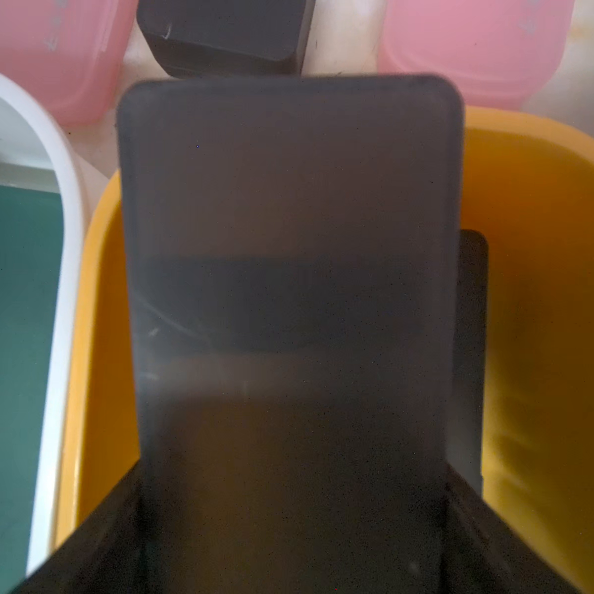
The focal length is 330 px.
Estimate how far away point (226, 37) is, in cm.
14.0
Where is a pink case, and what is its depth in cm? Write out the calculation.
Position in the image: (494, 44)
Edges: (379, 54), (562, 54)
Size in the image = 562 - 379 = 183 px
Real size ≈ 7.7 cm
Distance = focal length * real size / size in the image = 330 * 7.7 / 183 = 13.9 cm
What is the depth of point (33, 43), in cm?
17.1
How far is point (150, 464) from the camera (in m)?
0.076
